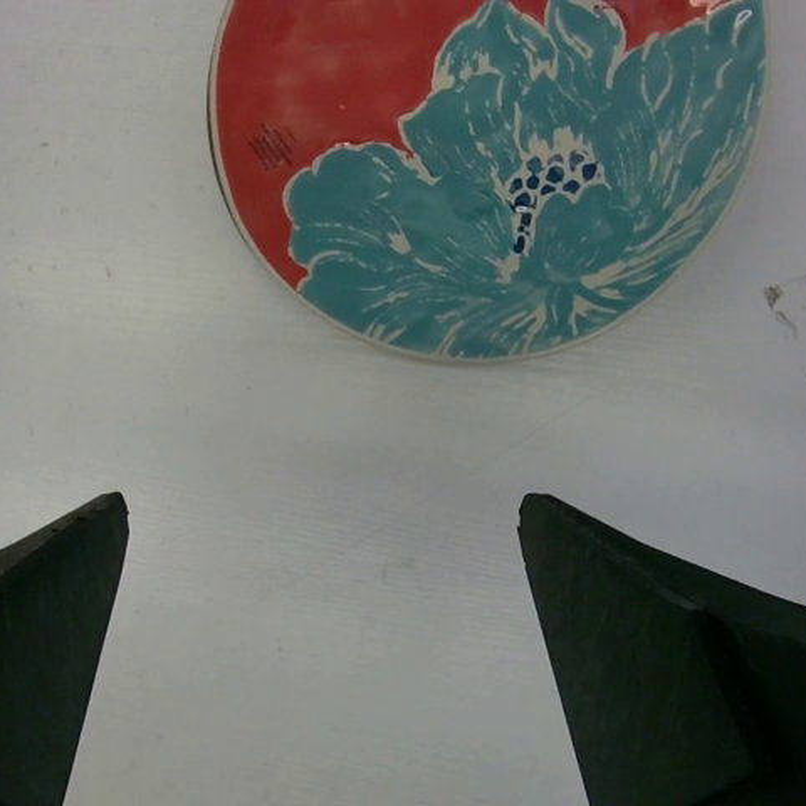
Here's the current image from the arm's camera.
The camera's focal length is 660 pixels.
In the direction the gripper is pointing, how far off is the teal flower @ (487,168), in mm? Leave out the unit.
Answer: 173
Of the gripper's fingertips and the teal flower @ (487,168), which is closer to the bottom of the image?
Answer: the gripper's fingertips
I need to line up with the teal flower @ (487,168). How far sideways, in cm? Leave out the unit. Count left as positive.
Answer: -6.9
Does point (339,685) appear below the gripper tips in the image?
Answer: yes
